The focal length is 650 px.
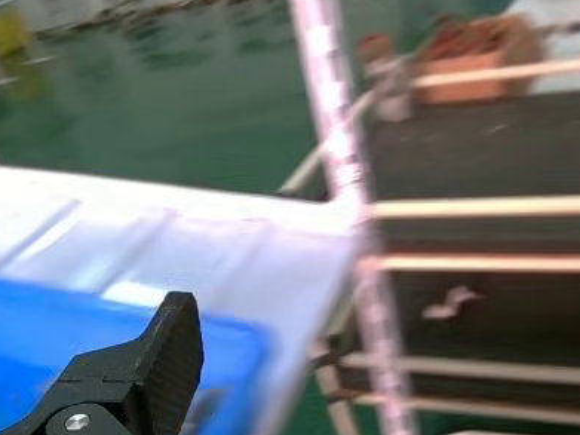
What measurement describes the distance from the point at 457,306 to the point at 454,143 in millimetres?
377

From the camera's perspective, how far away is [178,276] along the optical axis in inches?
24.34

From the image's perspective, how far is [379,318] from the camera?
27.10 inches

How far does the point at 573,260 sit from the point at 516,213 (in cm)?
12.3

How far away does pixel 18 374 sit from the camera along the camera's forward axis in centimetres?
51.5

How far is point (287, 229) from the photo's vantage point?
2.185 feet

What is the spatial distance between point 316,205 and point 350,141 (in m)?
0.084

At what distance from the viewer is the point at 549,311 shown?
1.388 meters

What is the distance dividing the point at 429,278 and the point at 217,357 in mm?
1204

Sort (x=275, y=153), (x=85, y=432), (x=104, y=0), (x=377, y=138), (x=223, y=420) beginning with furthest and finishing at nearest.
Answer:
(x=104, y=0), (x=275, y=153), (x=377, y=138), (x=223, y=420), (x=85, y=432)

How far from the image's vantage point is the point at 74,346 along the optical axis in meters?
0.504

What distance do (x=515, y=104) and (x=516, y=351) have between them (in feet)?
2.029

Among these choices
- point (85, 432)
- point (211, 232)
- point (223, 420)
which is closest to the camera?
point (85, 432)

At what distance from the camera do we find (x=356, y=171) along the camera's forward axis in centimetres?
60.3

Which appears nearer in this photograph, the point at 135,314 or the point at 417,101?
the point at 135,314

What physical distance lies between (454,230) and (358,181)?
0.555 metres

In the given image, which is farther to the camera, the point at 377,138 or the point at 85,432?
the point at 377,138

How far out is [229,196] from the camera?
69.9cm

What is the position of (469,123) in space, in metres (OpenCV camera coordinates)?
(0.428, -0.221, 1.521)

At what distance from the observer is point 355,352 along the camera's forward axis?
138.3cm

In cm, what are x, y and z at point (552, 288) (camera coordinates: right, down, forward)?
(61.8, 16.6, 145.2)

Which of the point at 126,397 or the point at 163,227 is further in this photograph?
the point at 163,227

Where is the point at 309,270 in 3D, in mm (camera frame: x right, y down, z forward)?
(19, 50, 597)
